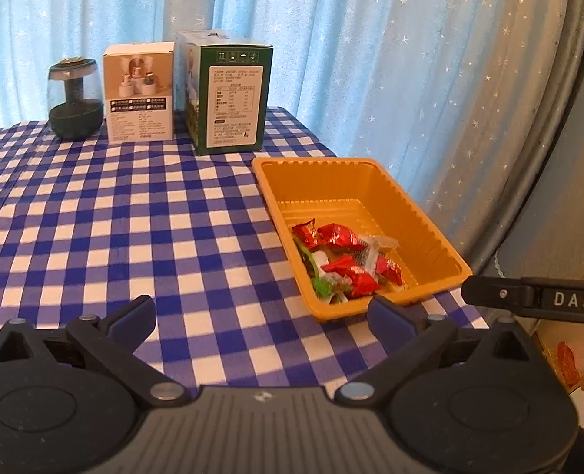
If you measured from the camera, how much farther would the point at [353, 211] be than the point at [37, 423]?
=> 47.3 cm.
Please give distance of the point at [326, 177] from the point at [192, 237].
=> 22.6 cm.
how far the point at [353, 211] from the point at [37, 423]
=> 50.1 cm.
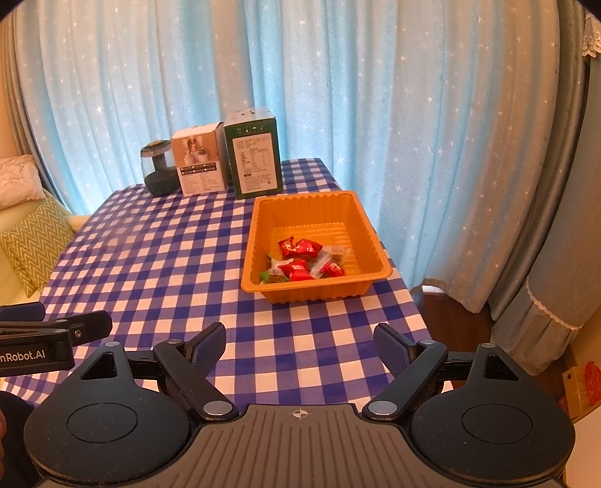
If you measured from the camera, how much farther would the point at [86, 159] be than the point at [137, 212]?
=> 34.8 cm.
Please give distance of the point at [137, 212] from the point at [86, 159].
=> 80.6 cm.
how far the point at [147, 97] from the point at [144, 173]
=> 38.3 cm.
